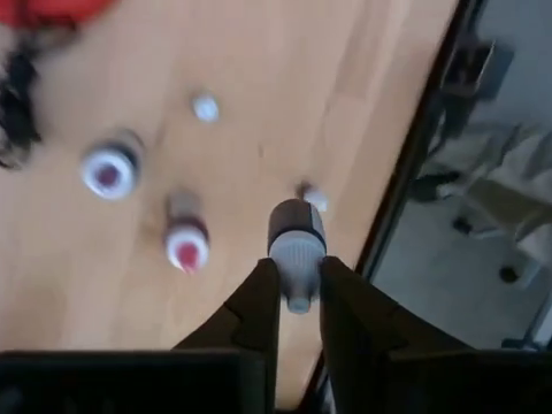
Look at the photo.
Who is nearer to the camera, the small dark food coloring bottle at (294, 235) or the purple-capped bottle at (109, 173)? Use a full sentence.
For the small dark food coloring bottle at (294, 235) versus the purple-capped bottle at (109, 173), closer to the camera is the small dark food coloring bottle.

Let me know the depth of the surface at (420, 66). Use a full sentence.
The distance between the lens and the surface at (420, 66) is 36.5 centimetres.

So how far away from us is the surface at (342, 67) in this picture? Use a full sentence.
The picture puts the surface at (342, 67) at a depth of 34.3 centimetres.

quick check: the surface at (458, 35) or the surface at (512, 358) closer to cam? Use a full sentence.
Of the two, the surface at (458, 35) and the surface at (512, 358), the one nearest the camera is the surface at (512, 358).

